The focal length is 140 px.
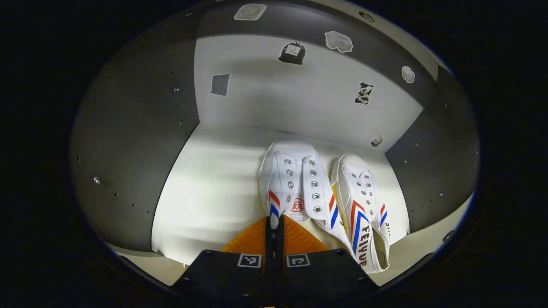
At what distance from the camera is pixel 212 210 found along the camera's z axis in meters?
0.144

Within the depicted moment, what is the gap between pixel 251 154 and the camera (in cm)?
21.8

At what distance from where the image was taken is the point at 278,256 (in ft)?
0.226

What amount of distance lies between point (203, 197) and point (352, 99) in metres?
0.280

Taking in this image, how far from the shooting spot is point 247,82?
0.168 metres

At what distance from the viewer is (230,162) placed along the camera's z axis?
199 mm

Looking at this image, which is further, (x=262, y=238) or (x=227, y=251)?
(x=262, y=238)

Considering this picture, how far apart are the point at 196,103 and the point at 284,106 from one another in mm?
152

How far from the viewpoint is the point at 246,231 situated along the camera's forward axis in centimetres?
10.1

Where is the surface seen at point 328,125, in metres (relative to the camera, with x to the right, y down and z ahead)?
(0.105, -0.064, 0.240)

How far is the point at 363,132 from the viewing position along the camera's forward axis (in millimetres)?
248

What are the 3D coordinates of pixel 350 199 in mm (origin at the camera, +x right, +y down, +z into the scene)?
(101, 66, 151)

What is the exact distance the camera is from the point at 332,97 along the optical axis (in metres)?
0.186

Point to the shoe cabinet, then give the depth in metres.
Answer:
(205, 179), 0.171 metres

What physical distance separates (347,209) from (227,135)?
0.230 meters

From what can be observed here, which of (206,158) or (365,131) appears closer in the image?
(206,158)

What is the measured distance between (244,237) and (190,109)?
0.218m

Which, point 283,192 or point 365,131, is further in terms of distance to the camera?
point 365,131
